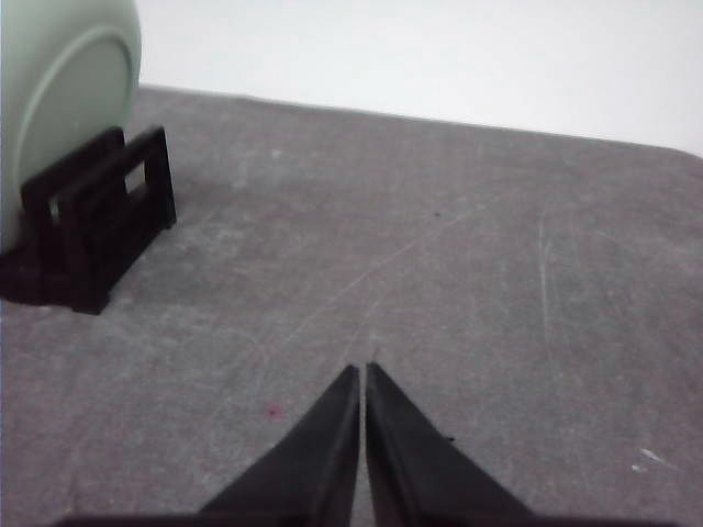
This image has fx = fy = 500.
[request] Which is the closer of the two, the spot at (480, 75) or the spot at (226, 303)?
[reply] The spot at (226, 303).
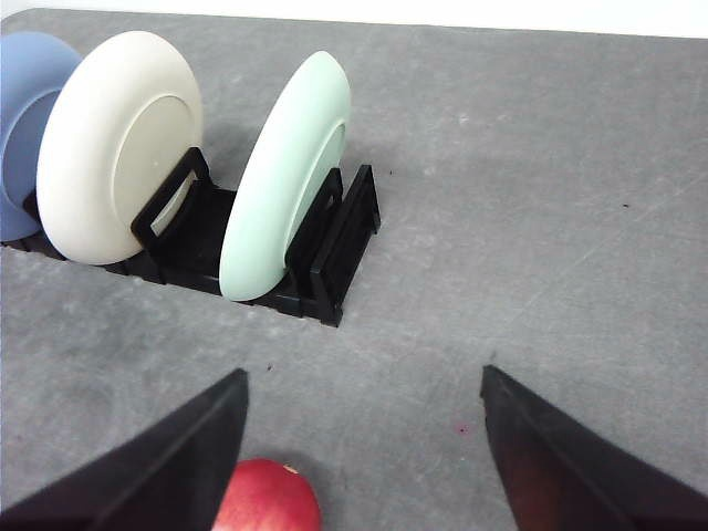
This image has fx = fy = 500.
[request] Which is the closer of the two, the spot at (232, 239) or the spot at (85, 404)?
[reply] The spot at (232, 239).
